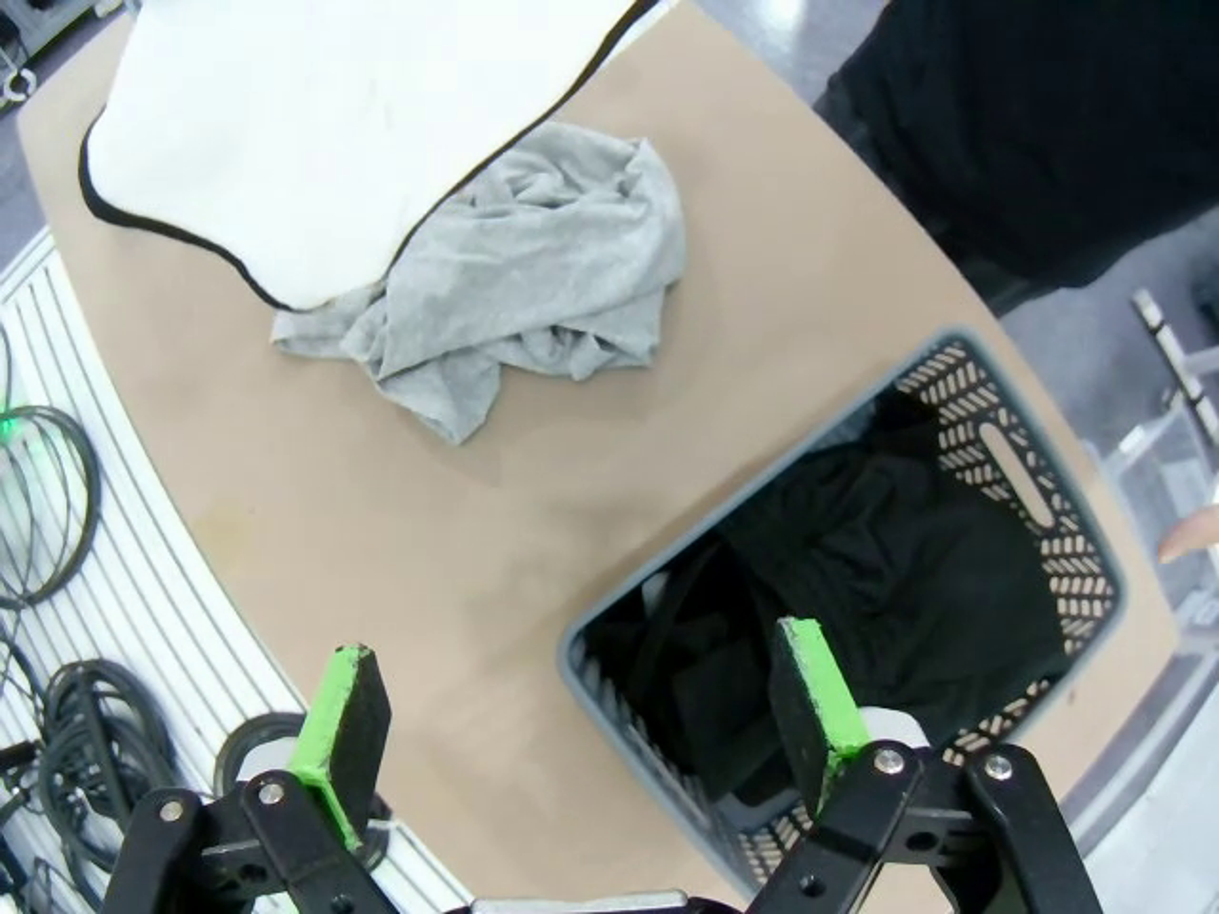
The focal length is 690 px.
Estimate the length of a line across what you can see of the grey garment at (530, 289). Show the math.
True span ≈ 23.8 cm
Endpoints: (384, 395), (675, 186)
Span in the image = √((675 - 384)² + (395 - 186)²) = 358 px
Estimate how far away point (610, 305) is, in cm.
42.5
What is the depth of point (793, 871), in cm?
7.5
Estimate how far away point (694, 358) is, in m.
0.481
